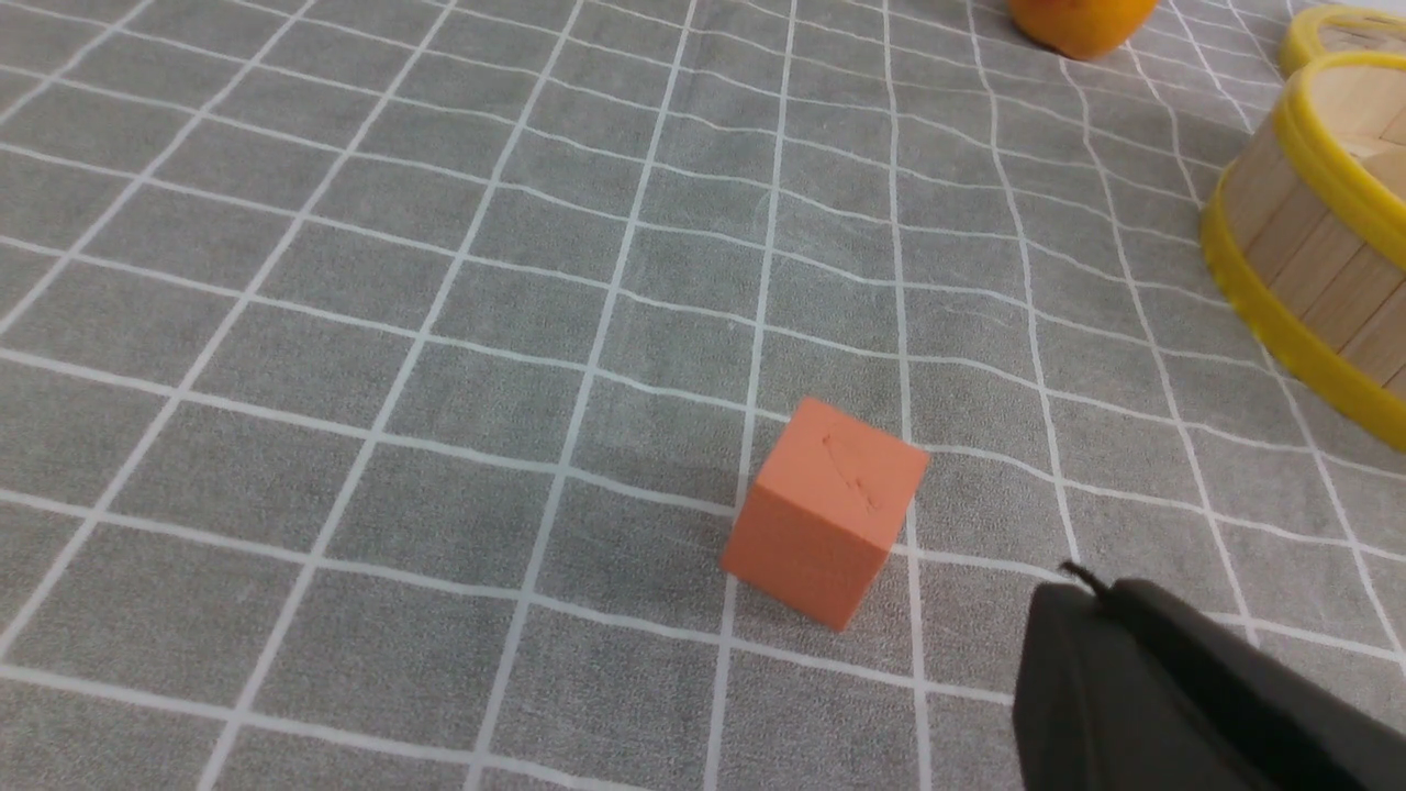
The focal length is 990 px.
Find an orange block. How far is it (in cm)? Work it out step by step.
Location: (828, 512)
Edges: (780, 600), (867, 425)
Size in pixels = √((867 - 780)² + (600 - 425)²) = 195 px
Actual size ≈ 4.8 cm
Depth = focal length · actual size / size in pixels = 990 · 4.8 / 195 = 24.4 cm
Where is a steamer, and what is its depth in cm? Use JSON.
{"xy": [1308, 232], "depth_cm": 35.9}
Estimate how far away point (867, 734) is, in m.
0.226
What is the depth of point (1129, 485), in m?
0.309
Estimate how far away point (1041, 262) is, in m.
0.384
